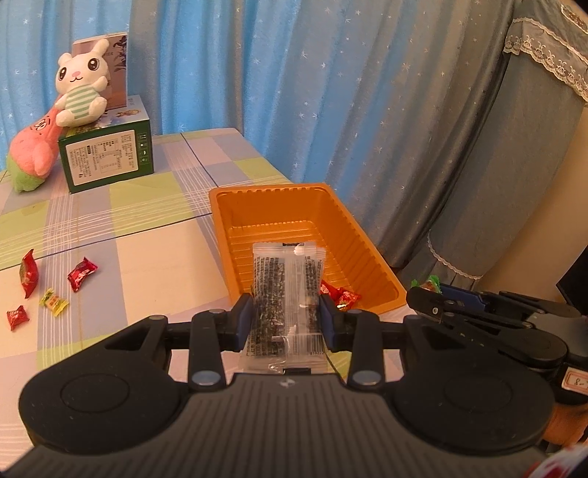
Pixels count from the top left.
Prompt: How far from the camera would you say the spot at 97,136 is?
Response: 422 millimetres

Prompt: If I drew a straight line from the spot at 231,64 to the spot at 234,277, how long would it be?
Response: 650 millimetres

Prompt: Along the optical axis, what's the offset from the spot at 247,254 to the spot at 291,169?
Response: 580 millimetres

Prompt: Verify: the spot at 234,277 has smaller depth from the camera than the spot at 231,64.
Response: yes

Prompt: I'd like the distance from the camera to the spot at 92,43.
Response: 373 millimetres

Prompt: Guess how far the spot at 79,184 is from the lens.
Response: 450 millimetres

